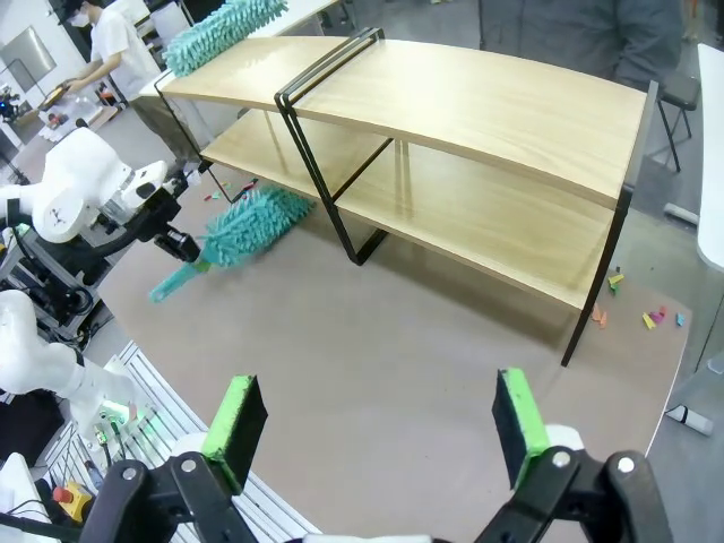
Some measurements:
Distance from the surface at column 672, row 196 to the surface at column 414, row 390?
178.1 centimeters

I need the actual distance from the surface at column 657, row 283 to the surface at column 46, row 205, not the on-screen one.
186.1 centimeters

What's the 3D distance the surface at column 54, row 191 to the surface at column 330, row 138?
48.9 centimeters

Give me the range from the camera to the surface at column 657, row 283.
133.9 centimeters

is the surface at column 46, row 205 closer than 30 centimeters to the camera
Return a boolean.
false

